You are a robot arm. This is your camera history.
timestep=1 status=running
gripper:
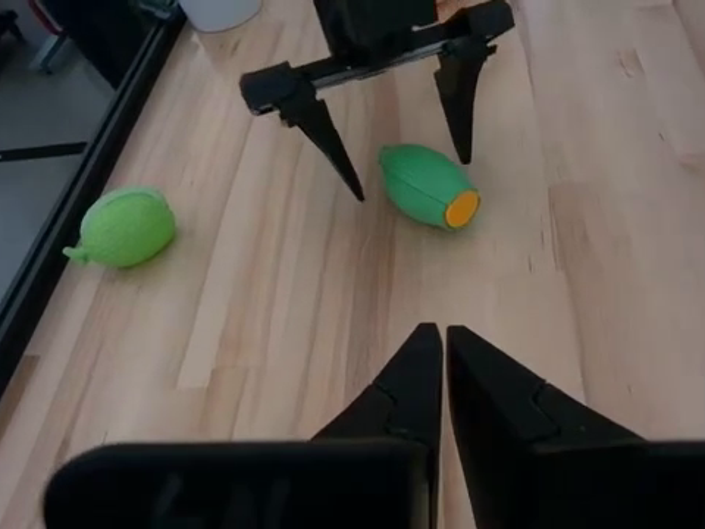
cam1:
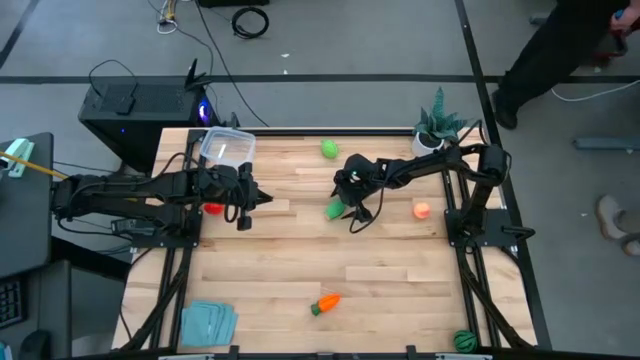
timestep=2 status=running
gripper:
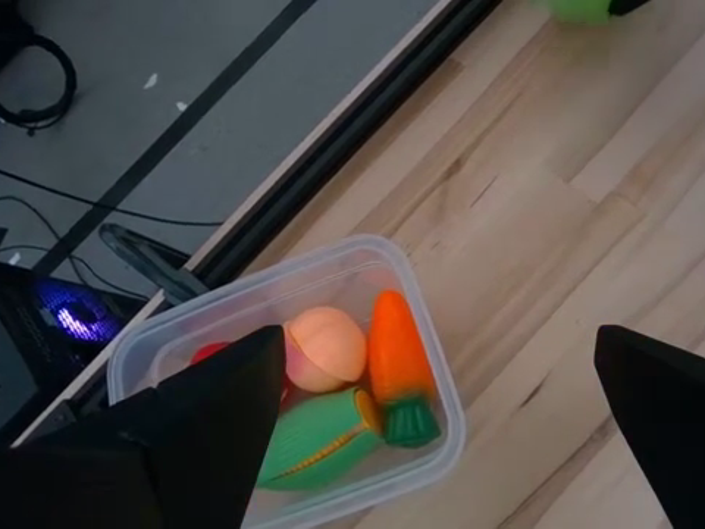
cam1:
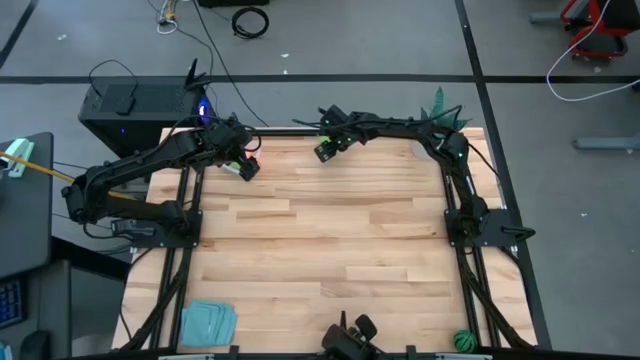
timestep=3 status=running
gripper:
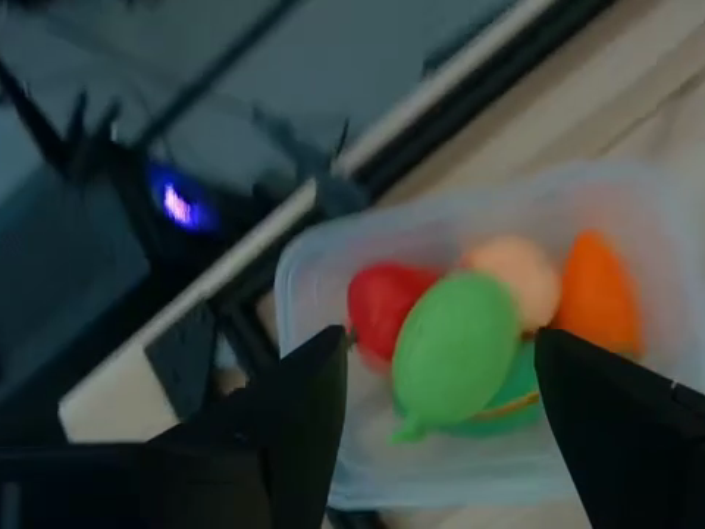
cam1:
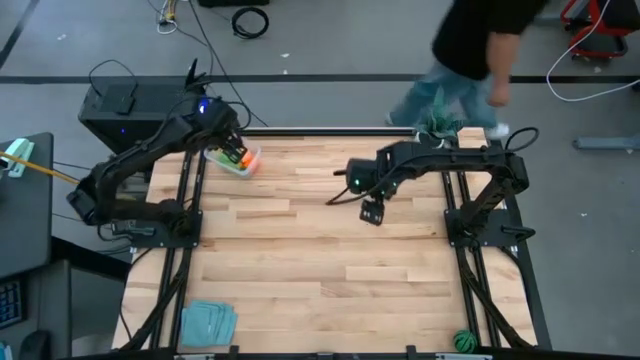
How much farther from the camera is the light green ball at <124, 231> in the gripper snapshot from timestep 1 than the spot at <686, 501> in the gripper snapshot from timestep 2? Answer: 29.6 cm
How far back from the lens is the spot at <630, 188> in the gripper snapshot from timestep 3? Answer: 24.6 cm
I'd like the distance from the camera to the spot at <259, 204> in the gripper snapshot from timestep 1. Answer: 39.6 cm
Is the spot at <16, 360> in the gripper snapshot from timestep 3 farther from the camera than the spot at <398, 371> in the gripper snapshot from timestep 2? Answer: yes
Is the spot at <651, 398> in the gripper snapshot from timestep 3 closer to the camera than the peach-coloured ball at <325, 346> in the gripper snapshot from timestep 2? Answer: yes
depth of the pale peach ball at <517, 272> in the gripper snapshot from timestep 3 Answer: 22.3 cm
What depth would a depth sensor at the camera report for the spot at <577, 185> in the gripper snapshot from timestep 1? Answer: 32.7 cm
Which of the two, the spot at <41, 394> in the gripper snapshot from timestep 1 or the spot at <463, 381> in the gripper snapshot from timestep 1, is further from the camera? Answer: the spot at <41, 394> in the gripper snapshot from timestep 1
